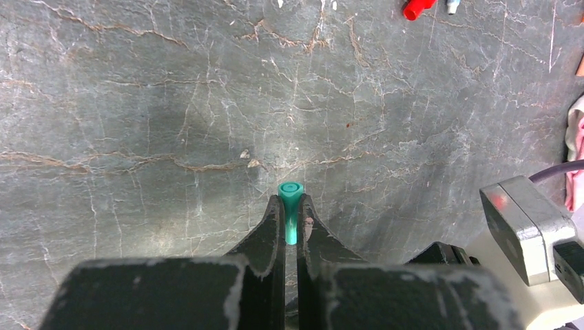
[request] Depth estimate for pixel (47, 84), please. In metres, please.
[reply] 0.105 metres
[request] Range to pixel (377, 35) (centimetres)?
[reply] 17.2 centimetres
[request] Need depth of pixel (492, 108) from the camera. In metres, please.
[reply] 0.264 metres
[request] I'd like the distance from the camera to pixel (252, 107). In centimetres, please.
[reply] 14.7 centimetres
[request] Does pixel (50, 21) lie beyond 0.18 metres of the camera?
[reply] no
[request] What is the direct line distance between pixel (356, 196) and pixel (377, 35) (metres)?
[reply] 0.104 metres
